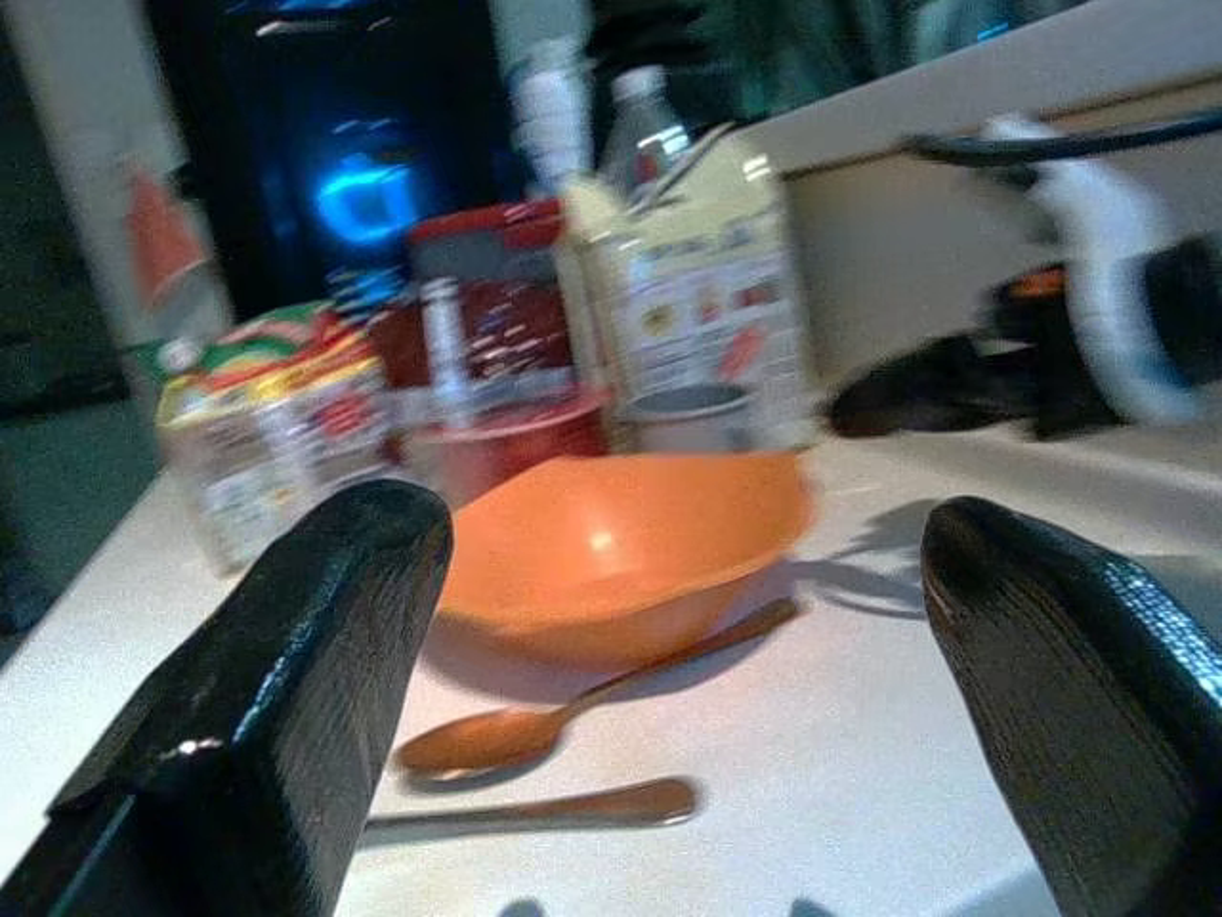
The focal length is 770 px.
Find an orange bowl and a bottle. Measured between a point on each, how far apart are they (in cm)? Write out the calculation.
Orange bowl: at (596, 562), depth ≈ 41.9 cm
Bottle: at (646, 144), depth ≈ 58.9 cm
Offset in the image plane ≈ 29.9 cm
Depth offset = 58.9 - 41.9 = 17.0 cm
Distance = √(offset in the image plane² + depth offset²) = √(29.9² + 17.0²) = 34.4 cm
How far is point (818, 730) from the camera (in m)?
0.28
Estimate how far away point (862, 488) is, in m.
0.50
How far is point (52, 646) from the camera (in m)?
0.46
